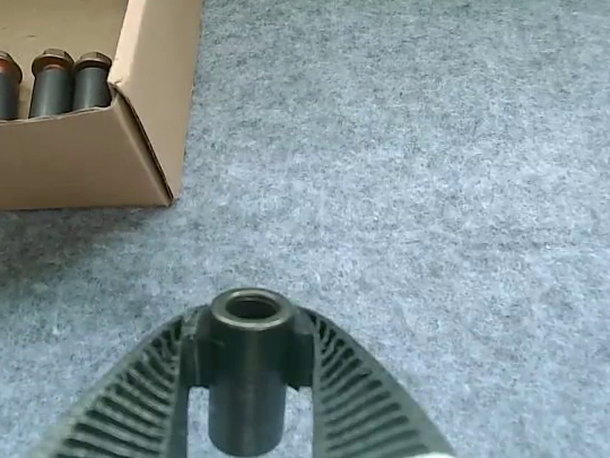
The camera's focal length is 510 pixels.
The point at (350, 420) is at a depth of 0.090 m.
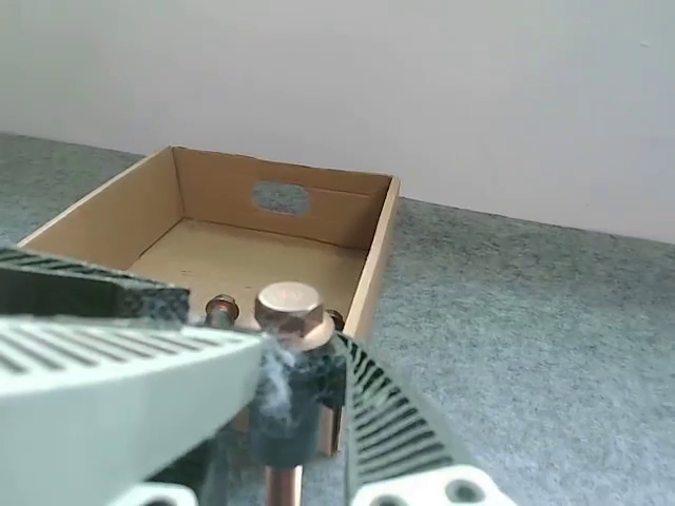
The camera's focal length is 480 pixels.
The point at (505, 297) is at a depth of 0.342 m.
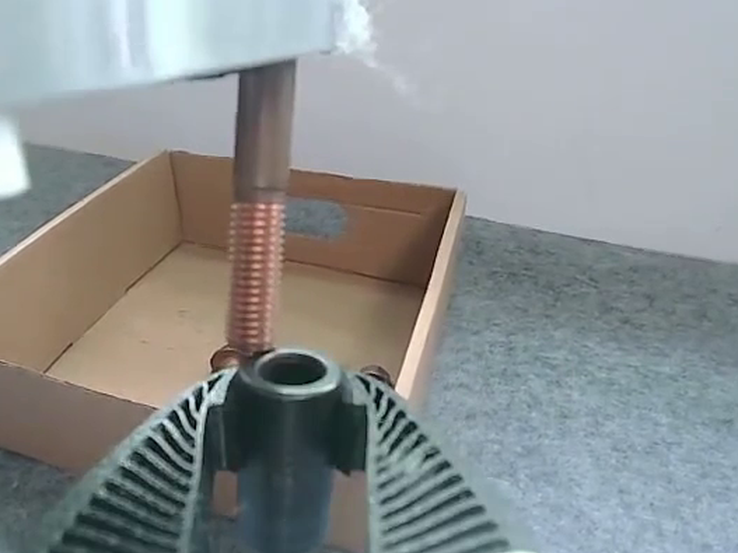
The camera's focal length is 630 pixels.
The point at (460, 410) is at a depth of 0.305 m.
